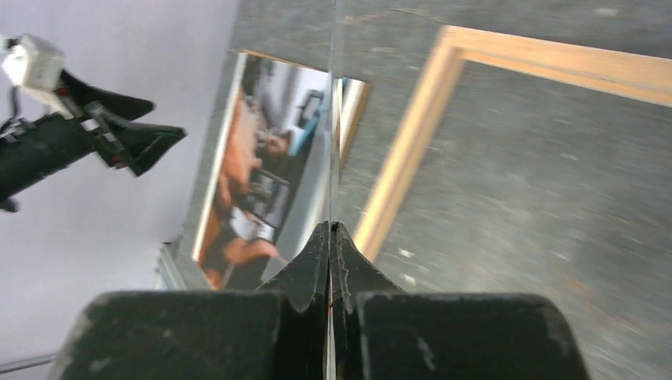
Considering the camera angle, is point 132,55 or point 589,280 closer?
point 589,280

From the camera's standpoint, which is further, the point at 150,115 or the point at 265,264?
the point at 150,115

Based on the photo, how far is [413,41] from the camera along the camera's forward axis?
33.3cm

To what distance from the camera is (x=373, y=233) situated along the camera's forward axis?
1.144ft

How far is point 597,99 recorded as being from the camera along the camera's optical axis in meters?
0.226

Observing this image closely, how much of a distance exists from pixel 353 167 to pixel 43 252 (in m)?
0.667

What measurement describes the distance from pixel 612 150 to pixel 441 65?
0.140 m

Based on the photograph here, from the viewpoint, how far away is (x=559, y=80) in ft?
0.792

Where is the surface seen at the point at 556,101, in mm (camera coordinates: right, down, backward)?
(159, -64, -243)

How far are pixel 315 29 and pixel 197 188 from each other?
1.303 ft

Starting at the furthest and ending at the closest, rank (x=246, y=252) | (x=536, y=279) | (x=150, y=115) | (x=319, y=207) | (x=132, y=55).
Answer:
(x=150, y=115) > (x=132, y=55) > (x=246, y=252) > (x=319, y=207) > (x=536, y=279)

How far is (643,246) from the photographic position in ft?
0.675

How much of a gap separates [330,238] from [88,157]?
27.49 inches

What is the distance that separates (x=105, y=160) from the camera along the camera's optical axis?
408mm

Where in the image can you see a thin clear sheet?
(331, 119)

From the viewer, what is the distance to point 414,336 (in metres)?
0.031

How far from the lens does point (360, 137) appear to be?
376mm

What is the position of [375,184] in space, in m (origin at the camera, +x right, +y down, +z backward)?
(0.043, -0.007, -0.358)
